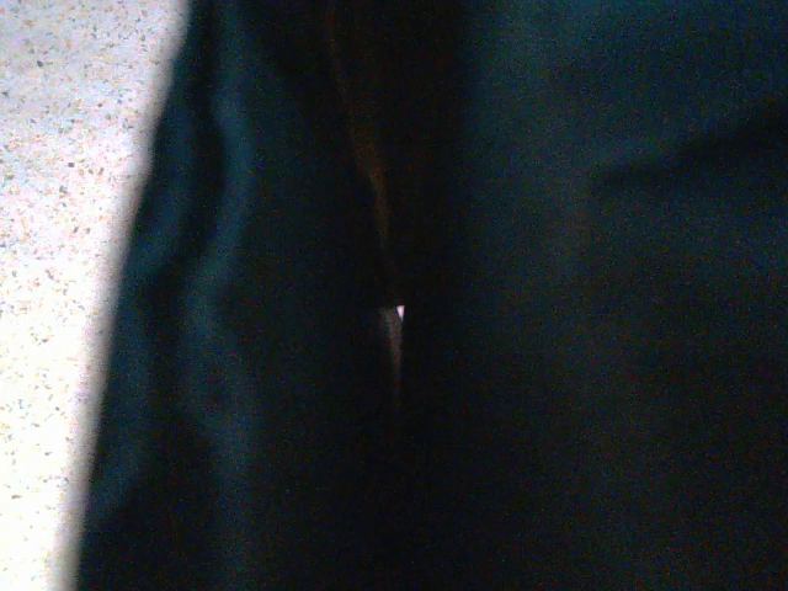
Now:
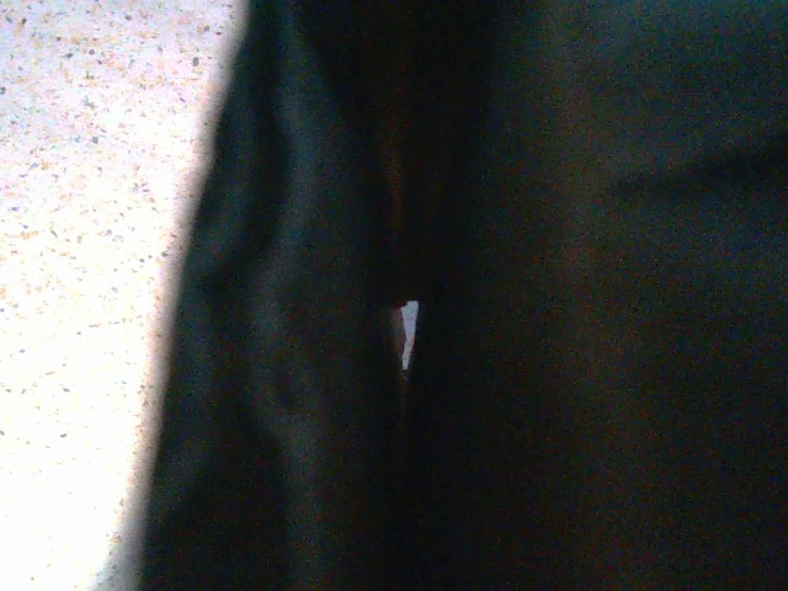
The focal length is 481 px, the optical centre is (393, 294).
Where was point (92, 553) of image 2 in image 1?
out of view
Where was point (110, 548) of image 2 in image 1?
out of view
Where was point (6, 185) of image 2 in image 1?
[93, 311]
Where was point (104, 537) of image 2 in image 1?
out of view
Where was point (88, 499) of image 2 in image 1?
out of view
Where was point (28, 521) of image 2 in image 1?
out of view
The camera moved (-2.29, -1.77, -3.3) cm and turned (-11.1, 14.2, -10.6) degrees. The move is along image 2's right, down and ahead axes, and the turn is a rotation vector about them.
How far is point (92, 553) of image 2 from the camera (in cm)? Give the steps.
Same point in image 1: out of view, so can't triangulate
Depth by eye ≈ 27.5 cm
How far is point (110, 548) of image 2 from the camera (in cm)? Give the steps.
Same point in image 1: out of view, so can't triangulate
Depth by eye ≈ 27.7 cm
